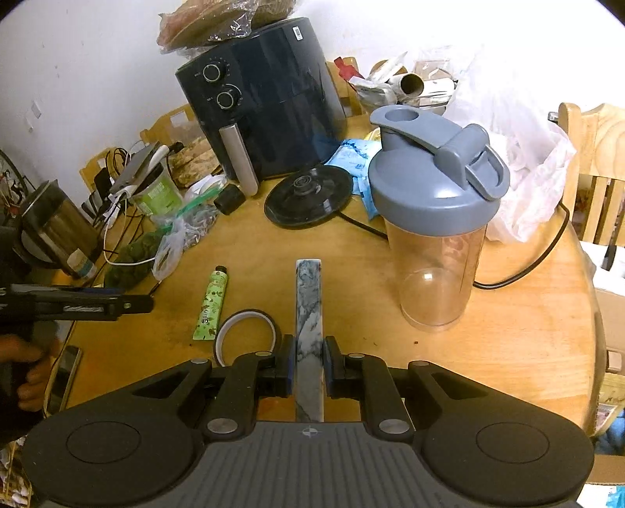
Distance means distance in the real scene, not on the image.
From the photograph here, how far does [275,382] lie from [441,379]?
0.06 m

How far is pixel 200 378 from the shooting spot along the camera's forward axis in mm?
71

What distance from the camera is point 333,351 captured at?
0.10 meters

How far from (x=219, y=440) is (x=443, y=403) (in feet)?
0.20

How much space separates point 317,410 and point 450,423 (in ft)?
0.22

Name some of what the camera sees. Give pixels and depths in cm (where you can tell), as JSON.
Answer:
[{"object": "marbled bar", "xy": [308, 308], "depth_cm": 12.4}, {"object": "shaker bottle", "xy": [435, 234]}]

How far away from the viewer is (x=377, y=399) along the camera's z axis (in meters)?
0.06

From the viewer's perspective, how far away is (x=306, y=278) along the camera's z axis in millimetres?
133

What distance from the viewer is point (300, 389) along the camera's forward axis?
0.10 m

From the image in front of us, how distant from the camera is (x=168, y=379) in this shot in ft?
0.22

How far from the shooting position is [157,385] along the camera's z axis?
0.204 ft

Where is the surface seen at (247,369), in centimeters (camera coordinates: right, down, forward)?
(-2.4, 3.7, 7.9)

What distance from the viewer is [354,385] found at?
3.19 inches

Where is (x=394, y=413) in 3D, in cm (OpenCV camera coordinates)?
(2.2, 4.0, 5.4)

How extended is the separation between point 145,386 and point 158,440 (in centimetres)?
2.8
